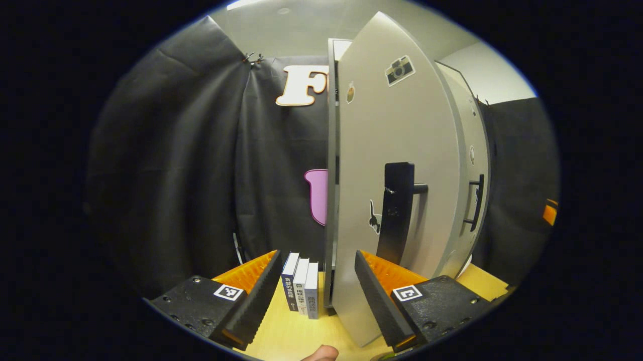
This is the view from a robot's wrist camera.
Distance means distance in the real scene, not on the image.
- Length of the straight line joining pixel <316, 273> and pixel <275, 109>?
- 785 mm
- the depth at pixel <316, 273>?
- 435 mm
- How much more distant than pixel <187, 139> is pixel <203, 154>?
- 82 mm
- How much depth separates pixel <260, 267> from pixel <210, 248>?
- 360 mm
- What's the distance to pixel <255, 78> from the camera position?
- 641 mm
